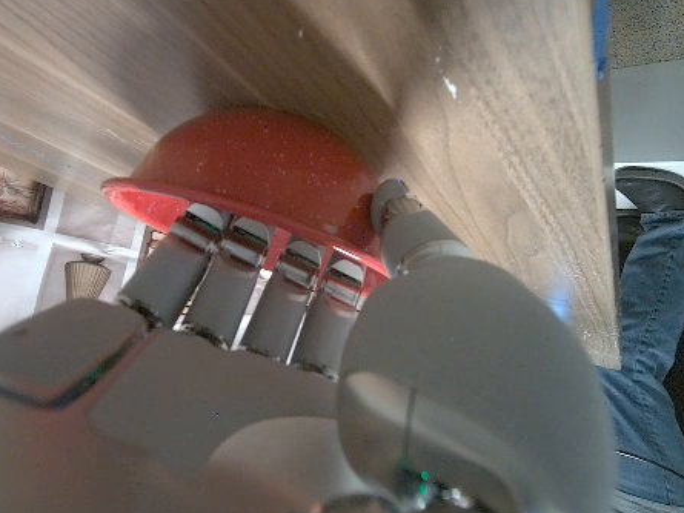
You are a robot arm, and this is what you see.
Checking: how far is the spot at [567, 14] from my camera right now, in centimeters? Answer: 8.7 centimeters
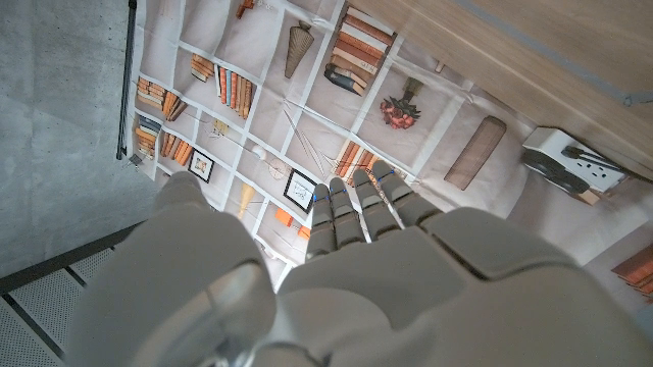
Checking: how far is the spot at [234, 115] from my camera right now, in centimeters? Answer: 75.0 centimeters
